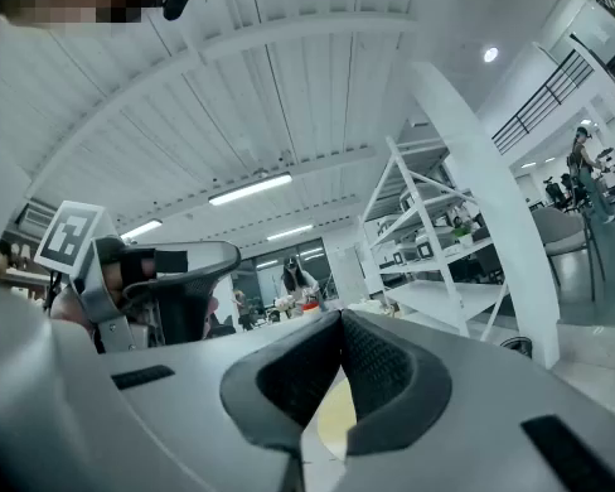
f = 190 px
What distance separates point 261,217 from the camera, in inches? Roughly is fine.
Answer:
176 inches.
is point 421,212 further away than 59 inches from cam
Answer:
No.
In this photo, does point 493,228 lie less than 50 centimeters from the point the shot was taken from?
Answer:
No.
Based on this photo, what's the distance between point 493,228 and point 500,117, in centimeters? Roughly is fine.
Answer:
684 centimeters.
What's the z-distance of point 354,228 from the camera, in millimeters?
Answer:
5593 millimeters.
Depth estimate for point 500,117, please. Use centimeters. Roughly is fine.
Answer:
333 centimeters.
